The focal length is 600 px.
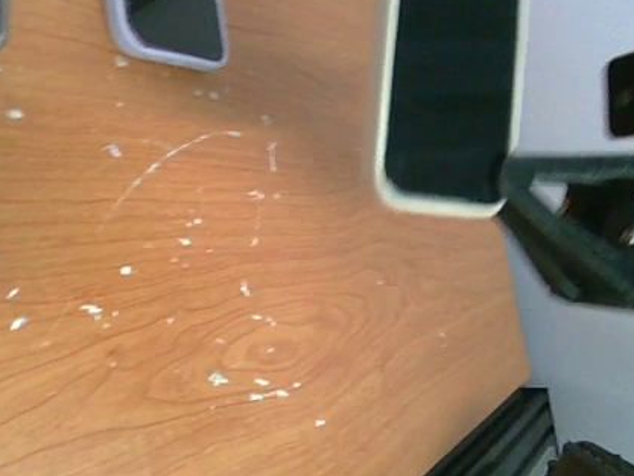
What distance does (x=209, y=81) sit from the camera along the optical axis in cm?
33.4

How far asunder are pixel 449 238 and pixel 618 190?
1.014ft

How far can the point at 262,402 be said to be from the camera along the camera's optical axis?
1.052 feet

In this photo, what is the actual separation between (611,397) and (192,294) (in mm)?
604

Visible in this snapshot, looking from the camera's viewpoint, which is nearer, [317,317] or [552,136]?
[317,317]

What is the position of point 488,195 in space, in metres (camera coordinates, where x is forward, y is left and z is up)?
(0.260, -0.072, 0.018)

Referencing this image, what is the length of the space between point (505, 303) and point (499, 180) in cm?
46.4

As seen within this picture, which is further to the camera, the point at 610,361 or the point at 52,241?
the point at 610,361

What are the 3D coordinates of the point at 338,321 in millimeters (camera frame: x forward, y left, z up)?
(398, -14, -56)

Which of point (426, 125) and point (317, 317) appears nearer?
point (426, 125)

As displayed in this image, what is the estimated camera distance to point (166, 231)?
28.6 centimetres

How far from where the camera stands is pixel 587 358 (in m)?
0.723

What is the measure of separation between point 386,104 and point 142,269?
0.131 m

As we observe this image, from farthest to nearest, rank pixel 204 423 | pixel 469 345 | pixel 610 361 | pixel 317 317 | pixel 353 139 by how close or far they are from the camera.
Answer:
pixel 610 361, pixel 469 345, pixel 353 139, pixel 317 317, pixel 204 423

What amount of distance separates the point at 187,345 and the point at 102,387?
52 millimetres

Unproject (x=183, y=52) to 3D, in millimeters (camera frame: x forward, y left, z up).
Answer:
(303, 69, 95)

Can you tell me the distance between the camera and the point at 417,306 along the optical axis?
0.500 meters

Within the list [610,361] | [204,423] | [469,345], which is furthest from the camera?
[610,361]

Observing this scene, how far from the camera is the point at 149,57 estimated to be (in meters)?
0.290

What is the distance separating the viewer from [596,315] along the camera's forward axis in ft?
2.346

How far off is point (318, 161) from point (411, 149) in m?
0.182

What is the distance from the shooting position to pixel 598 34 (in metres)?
0.700

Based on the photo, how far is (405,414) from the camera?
1.481ft
